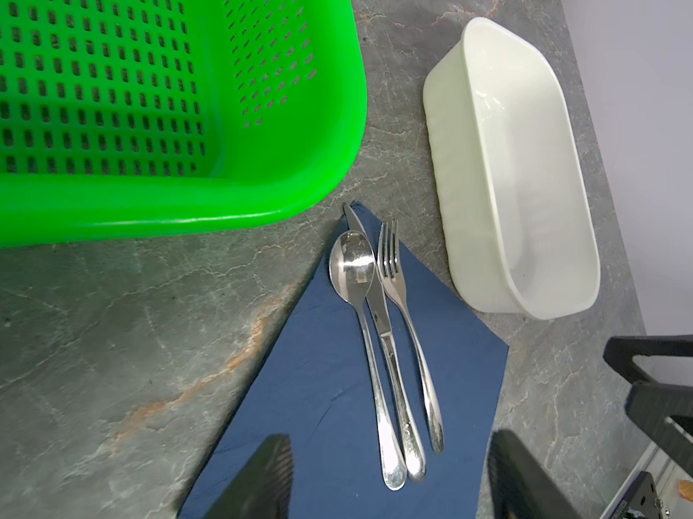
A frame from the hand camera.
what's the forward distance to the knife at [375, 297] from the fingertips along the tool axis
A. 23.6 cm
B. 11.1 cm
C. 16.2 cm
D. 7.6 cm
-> C
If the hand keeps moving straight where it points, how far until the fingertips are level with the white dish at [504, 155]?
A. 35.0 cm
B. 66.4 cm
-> A
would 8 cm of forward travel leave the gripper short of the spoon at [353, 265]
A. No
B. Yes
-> B
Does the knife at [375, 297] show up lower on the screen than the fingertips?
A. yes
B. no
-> B
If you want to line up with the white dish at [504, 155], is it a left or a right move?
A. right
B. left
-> A
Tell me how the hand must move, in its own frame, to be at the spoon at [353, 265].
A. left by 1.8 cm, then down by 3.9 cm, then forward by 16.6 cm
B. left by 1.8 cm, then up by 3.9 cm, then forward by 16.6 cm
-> A
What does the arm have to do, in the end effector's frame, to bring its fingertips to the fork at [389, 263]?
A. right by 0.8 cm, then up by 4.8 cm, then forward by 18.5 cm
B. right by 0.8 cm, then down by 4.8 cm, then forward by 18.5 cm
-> B
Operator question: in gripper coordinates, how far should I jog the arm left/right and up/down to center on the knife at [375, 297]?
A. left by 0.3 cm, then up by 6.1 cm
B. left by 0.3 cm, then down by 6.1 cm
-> B
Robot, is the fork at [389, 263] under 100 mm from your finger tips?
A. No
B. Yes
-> A
